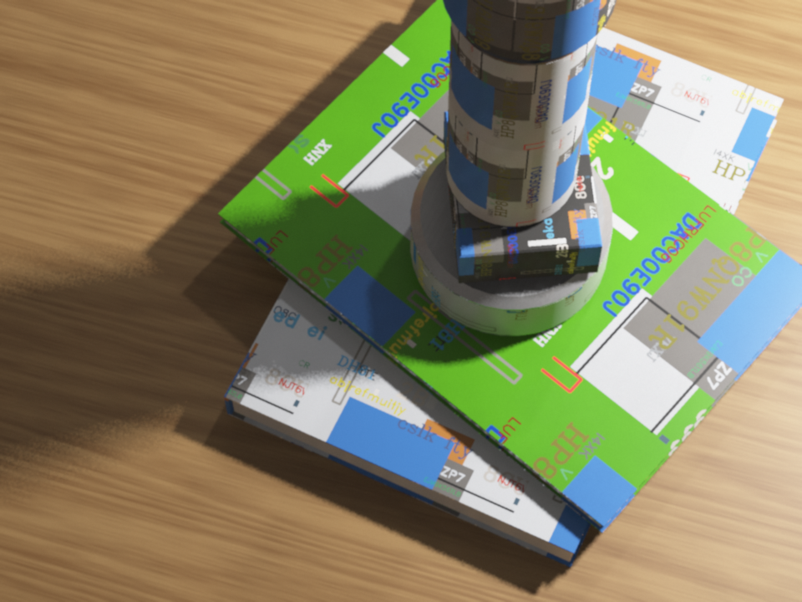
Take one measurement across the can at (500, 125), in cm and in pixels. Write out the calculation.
True size ≈ 5.2 cm
Opposite edges: (447, 120), (582, 134)
Size in the image = √((582 − 447)² + (134 − 120)²) = 136 px
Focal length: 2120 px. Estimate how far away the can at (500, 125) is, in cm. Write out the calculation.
Depth = focal length × true size / size in the image = 2120 × 5.2 / 136 = 81.1 cm
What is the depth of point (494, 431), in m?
0.884
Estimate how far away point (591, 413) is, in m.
0.887
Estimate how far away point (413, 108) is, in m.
0.949
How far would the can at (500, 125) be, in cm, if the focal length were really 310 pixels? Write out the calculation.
Depth = focal length × true size / size in the image = 310 × 5.2 / 136 = 11.9 cm
